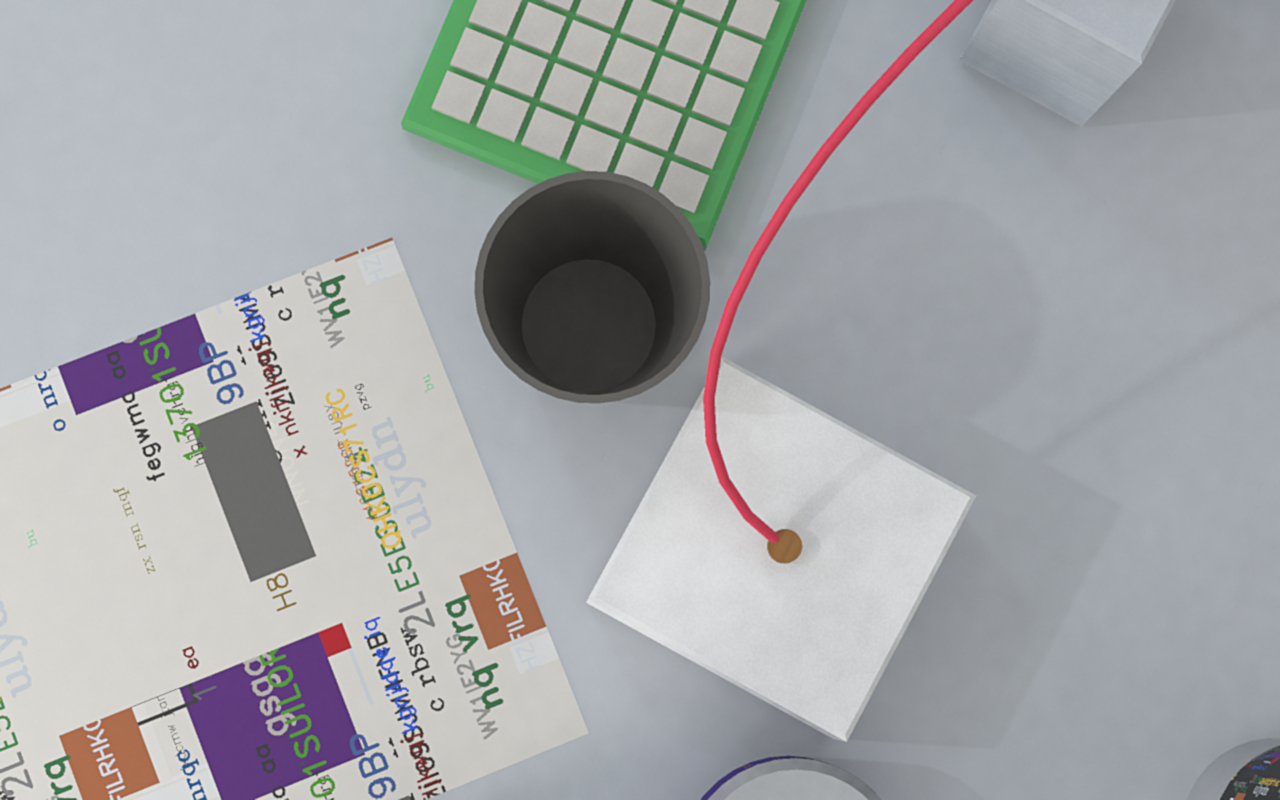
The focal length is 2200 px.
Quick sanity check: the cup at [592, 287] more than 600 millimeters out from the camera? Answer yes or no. Yes
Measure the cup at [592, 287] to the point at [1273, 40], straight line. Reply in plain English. They're about 297 millimeters apart.
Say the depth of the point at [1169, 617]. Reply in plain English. Maybe 865 millimeters.
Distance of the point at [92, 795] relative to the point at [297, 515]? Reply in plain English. That's roughly 132 millimeters.
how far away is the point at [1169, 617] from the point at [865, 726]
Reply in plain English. Straight line: 128 millimeters.
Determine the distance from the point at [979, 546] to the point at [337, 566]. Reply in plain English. ~252 millimeters
